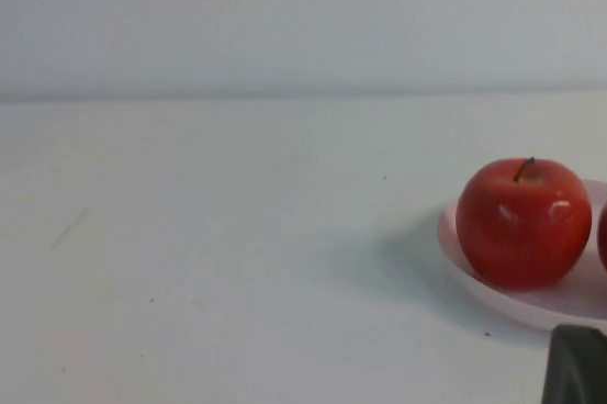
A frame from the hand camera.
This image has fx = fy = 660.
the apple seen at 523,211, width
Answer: I'd put it at 0.077 meters.
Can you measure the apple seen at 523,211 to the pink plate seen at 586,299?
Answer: Around 0.077 meters.
